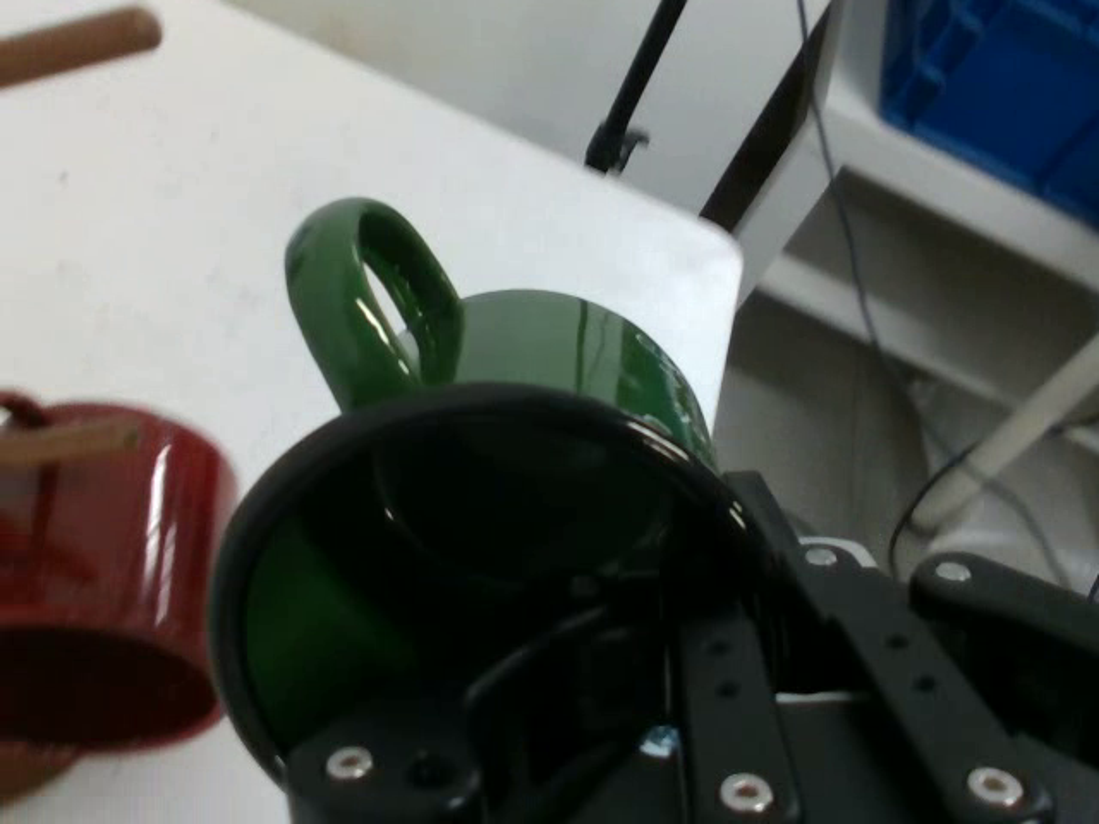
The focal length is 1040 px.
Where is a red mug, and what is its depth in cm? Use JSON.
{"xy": [115, 496], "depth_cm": 32.2}
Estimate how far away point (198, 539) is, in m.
0.338
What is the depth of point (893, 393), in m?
1.489
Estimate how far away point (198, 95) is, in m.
0.617
